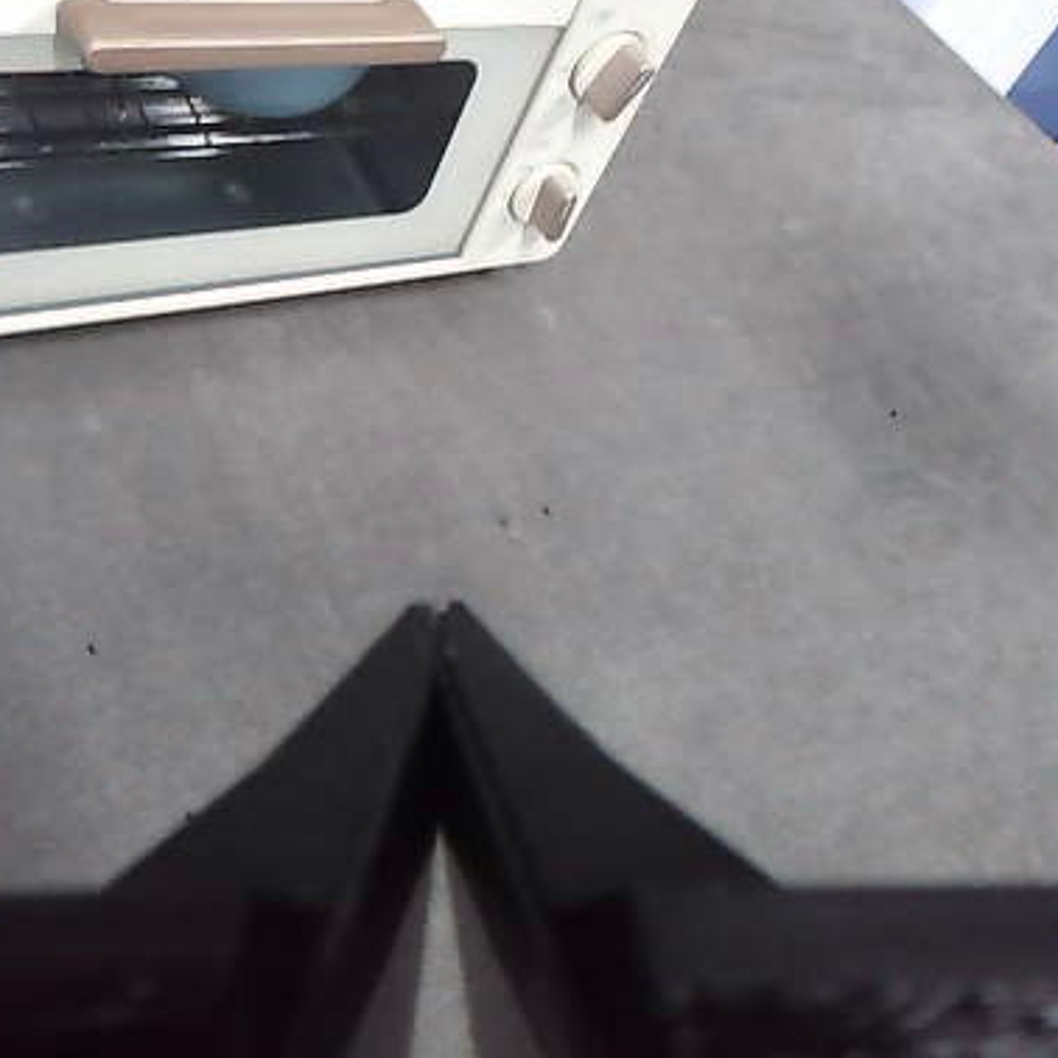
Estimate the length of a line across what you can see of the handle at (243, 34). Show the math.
True span: about 13.4 cm
Edges: (60, 34), (443, 34)
Span in the image = 443 - 60 = 383 px
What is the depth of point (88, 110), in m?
0.44
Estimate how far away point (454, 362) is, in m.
0.62
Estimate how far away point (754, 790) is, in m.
0.52
